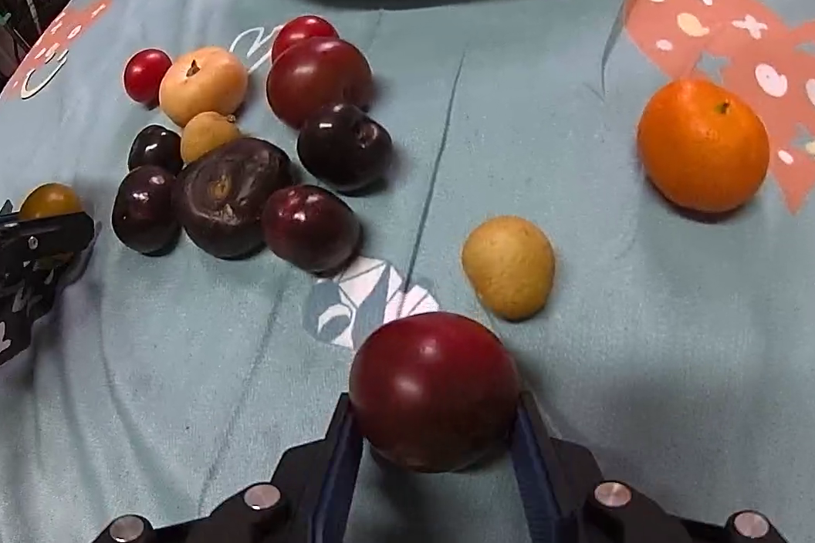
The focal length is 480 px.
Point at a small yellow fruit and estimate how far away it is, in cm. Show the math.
Location: (507, 254)
Endpoints: (487, 220), (536, 312)
Span in the image = sqrt((536 - 487)^2 + (312 - 220)^2) = 104 px
Actual span ≈ 2.8 cm
Distance = focal length * actual span / span in the image = 480 * 2.8 / 104 = 12.9 cm
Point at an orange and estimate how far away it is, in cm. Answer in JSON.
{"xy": [705, 150], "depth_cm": 11.7}
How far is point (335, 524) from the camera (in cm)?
8.0
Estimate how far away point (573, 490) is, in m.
0.079
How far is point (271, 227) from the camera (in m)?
0.140
